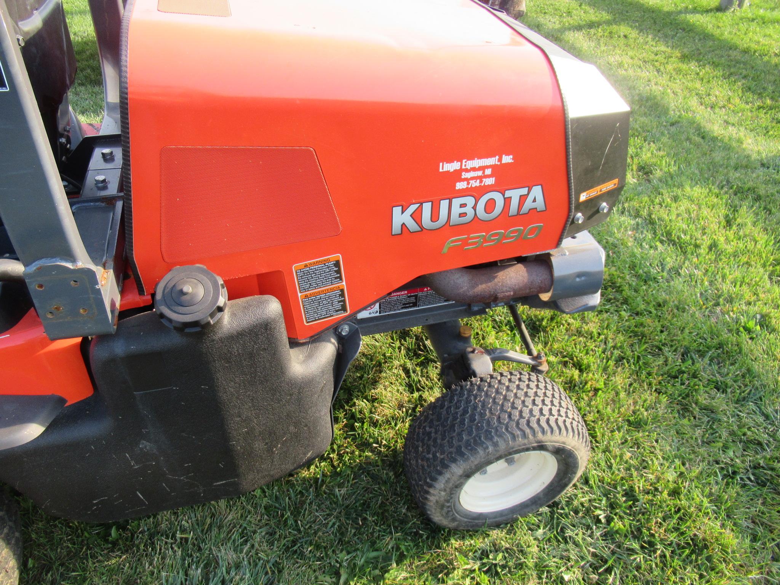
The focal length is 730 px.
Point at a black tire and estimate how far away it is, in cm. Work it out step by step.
Location: (497, 443)
Edge pixels: (409, 482), (581, 416)
Size in pixels = √((581 - 409)² + (482 - 416)²) = 184 px
Real size ≈ 37.6 cm
Depth = focal length × real size / size in pixels = 730 × 37.6 / 184 = 149.2 cm
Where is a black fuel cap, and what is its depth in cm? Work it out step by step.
Location: (190, 298)
Edge pixels: (154, 305), (227, 291)
Size in pixels = √((227 - 154)² + (305 - 291)²) = 74 px
Real size ≈ 11.7 cm
Depth = focal length × real size / size in pixels = 730 × 11.7 / 74 = 115.4 cm
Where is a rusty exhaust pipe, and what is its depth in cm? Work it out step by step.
Location: (493, 282)
Edge pixels: (427, 285), (550, 277)
Size in pixels = √((550 - 427)² + (285 - 277)²) = 123 px
Real size ≈ 25.0 cm
Depth = focal length × real size / size in pixels = 730 × 25.0 / 123 = 148.4 cm
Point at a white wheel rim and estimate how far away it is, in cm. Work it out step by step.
Location: (509, 481)
Edge pixels: (460, 503), (557, 460)
Size in pixels = √((557 - 460)² + (503 - 460)²) = 106 px
Real size ≈ 23.7 cm
Depth = focal length × real size / size in pixels = 730 × 23.7 / 106 = 163.2 cm
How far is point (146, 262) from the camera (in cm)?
122.8
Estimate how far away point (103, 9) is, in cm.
168.7
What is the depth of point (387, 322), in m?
1.614
